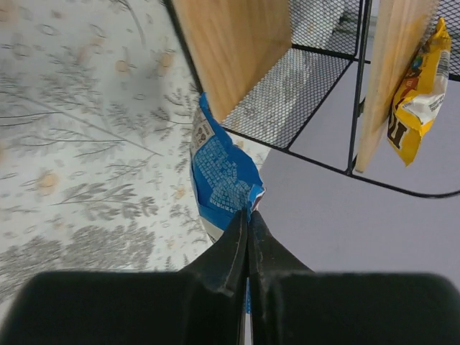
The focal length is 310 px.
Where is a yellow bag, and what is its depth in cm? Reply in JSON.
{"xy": [420, 93], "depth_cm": 24.0}
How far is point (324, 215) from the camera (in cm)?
50.5
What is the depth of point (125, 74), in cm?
23.3
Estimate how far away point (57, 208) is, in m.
0.229
